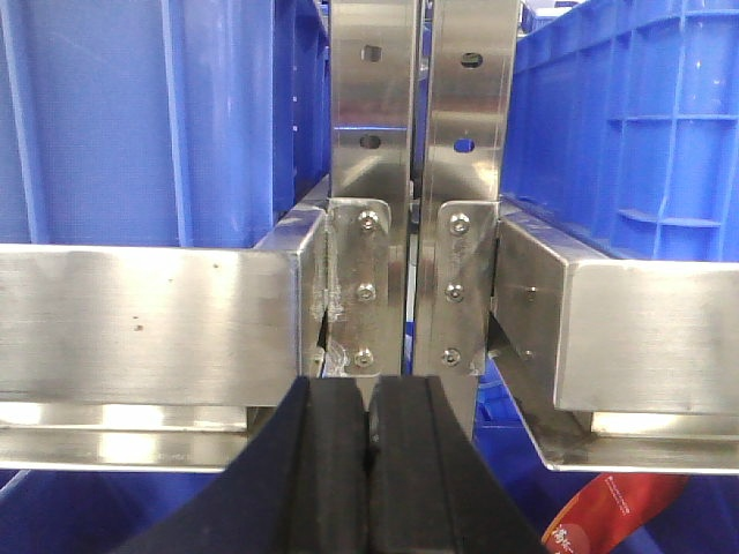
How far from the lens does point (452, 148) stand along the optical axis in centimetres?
32.5

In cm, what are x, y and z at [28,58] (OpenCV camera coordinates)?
(-13.9, -8.1, 24.2)

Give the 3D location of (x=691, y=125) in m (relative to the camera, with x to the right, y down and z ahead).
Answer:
(0.167, -0.063, 0.288)

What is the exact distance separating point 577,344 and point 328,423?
0.605 ft

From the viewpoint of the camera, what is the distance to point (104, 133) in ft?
0.833

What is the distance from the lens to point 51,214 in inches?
10.23

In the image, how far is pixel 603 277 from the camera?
9.01 inches

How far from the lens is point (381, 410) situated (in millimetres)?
94

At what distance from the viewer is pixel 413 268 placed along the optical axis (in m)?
0.382

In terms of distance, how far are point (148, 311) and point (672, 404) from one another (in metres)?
0.217

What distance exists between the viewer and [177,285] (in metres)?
0.227

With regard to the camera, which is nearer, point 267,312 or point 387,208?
point 267,312

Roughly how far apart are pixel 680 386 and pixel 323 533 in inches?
8.99

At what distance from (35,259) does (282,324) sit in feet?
0.335

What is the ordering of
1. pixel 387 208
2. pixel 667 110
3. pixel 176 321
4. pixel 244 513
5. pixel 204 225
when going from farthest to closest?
pixel 387 208
pixel 667 110
pixel 204 225
pixel 176 321
pixel 244 513

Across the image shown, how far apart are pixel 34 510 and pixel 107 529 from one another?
150mm

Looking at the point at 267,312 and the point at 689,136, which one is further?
the point at 689,136

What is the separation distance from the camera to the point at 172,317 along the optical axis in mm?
228

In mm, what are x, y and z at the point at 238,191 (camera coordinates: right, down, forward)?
(-55, -28, 266)

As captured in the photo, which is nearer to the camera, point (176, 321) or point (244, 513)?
point (244, 513)

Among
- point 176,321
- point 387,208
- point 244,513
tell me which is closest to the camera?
point 244,513

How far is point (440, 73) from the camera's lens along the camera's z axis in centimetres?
32.2

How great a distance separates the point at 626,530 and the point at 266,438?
2.914 ft
